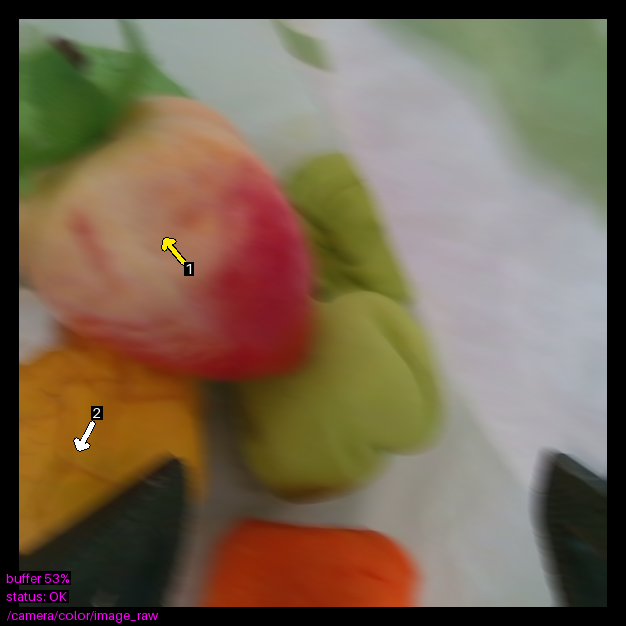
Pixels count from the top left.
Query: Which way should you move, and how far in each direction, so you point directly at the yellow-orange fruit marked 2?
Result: 5.9 centimeters to the left, 0.3 centimeters up
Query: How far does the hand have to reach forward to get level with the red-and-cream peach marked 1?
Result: ~0.8 centimeters
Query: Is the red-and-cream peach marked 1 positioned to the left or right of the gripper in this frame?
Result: left
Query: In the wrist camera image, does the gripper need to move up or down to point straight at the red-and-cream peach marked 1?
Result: up
